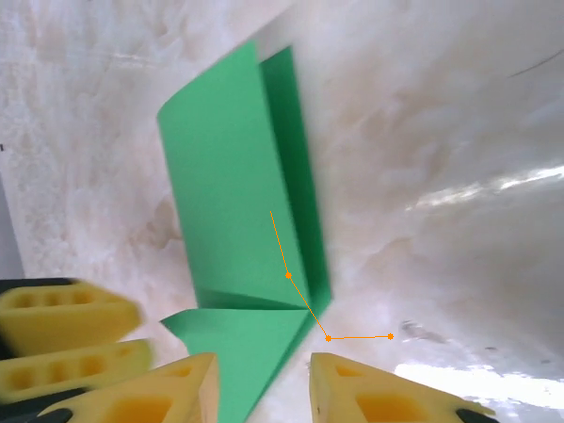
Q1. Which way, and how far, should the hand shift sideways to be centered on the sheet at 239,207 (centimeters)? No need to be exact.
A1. Left 1 centimetre.

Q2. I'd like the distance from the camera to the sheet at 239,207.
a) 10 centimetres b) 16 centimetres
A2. b

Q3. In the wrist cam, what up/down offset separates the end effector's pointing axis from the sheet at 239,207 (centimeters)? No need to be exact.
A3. Up 1 centimetre.

